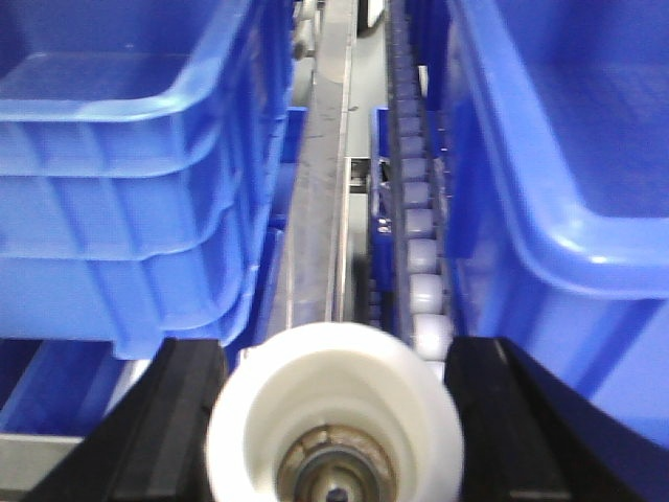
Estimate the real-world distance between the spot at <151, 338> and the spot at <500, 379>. approx 0.259 metres
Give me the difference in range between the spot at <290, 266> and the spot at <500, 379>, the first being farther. by 0.259 metres
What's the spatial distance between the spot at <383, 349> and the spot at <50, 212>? Close to 0.203 metres.
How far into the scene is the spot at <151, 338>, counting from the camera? Somewhere near 0.309 metres.
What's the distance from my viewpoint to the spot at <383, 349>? I'd estimate 0.100 metres.
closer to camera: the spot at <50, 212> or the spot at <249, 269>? The spot at <50, 212>, it seems.
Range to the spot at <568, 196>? Looks like 0.167 metres.
